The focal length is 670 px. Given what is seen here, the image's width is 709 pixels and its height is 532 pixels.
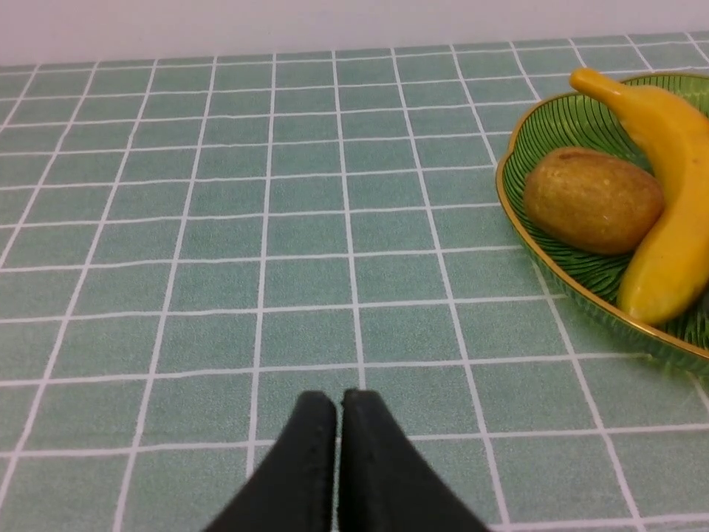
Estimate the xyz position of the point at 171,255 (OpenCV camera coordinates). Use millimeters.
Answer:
(-100, -6, 359)

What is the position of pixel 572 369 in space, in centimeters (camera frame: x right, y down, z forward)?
(9.6, 4.6, 30.0)

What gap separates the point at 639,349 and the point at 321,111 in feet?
0.888

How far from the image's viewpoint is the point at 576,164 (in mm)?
342

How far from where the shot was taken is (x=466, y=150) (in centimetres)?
43.7

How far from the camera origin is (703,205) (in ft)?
1.054

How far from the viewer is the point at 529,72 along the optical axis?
1.698 feet

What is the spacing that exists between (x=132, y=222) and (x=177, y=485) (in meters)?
0.177

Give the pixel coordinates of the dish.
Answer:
(587,278)

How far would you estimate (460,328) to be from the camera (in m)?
0.318

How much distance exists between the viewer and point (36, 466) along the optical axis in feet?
0.859

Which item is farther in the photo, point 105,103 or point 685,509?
point 105,103

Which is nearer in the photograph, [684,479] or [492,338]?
[684,479]

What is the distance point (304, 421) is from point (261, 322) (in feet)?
0.735

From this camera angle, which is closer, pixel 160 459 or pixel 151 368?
pixel 160 459

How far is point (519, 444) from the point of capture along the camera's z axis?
0.271 metres

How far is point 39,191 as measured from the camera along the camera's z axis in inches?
15.91

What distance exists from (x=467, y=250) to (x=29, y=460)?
0.761ft
